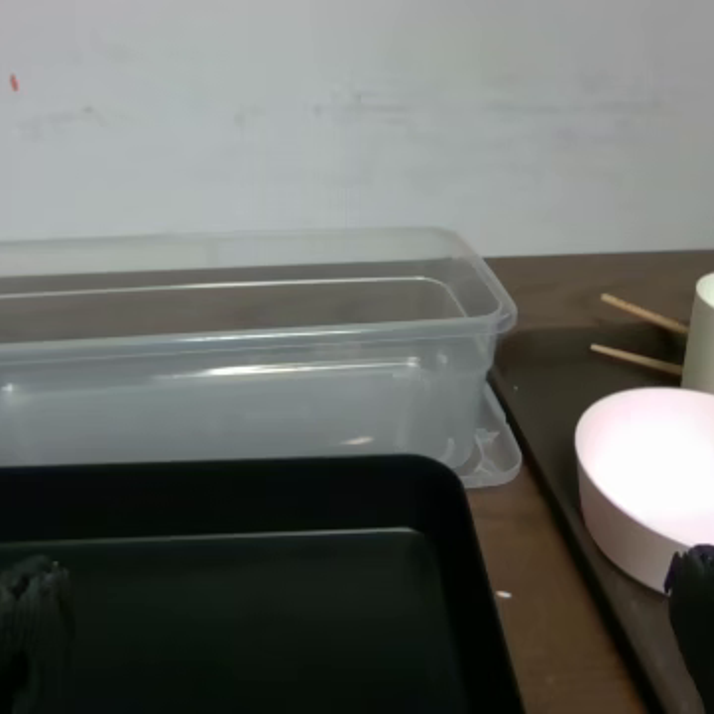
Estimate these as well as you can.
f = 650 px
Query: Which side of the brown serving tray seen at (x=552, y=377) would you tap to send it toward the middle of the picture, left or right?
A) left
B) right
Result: B) right
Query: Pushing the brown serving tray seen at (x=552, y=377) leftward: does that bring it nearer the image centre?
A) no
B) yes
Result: B) yes
